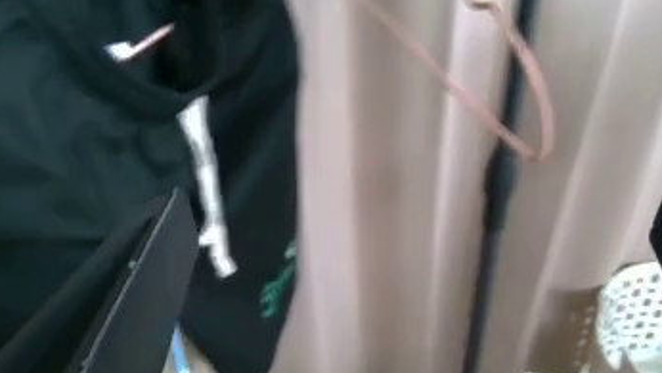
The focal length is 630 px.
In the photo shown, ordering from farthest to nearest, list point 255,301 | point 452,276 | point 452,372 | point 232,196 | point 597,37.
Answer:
point 452,372, point 452,276, point 597,37, point 255,301, point 232,196

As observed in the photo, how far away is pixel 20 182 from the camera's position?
1.262 feet

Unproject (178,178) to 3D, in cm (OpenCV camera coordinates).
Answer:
(-11.5, -0.5, 49.4)

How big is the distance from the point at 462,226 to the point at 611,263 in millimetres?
359

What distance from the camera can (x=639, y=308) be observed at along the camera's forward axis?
131.5 centimetres

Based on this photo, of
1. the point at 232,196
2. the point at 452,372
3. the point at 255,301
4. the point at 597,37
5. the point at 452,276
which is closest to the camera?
the point at 232,196

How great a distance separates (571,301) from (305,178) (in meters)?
0.714

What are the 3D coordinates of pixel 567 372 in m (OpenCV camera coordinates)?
(0.543, 0.425, 1.368)

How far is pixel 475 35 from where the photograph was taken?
2.593 ft

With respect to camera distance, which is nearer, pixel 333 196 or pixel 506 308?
pixel 333 196

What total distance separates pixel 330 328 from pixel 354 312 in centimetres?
8.8

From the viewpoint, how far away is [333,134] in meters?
0.837

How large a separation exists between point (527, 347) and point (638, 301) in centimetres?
28.2

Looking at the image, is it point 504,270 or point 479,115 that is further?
point 504,270

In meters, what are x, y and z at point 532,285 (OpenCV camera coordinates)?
(0.369, 0.181, 1.108)

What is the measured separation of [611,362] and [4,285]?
1.029 m

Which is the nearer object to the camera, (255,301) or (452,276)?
(255,301)

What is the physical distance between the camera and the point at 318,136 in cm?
81.3

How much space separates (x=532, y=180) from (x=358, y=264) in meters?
0.313

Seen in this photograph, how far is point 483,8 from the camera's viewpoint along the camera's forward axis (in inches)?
29.72

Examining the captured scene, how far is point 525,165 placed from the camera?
0.977 meters

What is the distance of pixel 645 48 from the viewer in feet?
2.916

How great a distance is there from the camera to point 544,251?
1054mm
